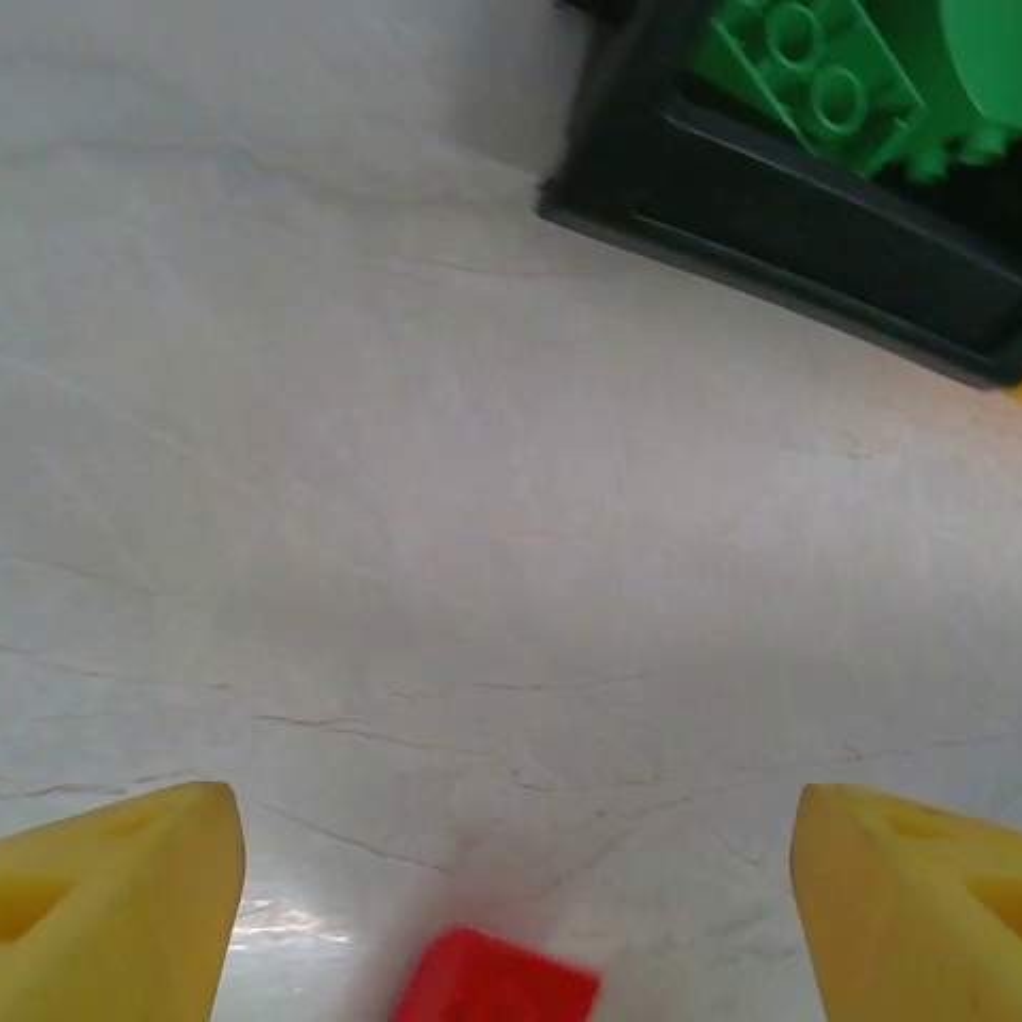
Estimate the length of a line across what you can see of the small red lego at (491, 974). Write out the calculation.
True size ≈ 4.4 cm
Opposite edges: (409, 974), (597, 974)
Apparent size = 597 − 409 = 188 px
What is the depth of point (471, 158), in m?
0.173
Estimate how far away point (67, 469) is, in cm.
15.1
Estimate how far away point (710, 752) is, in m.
0.205
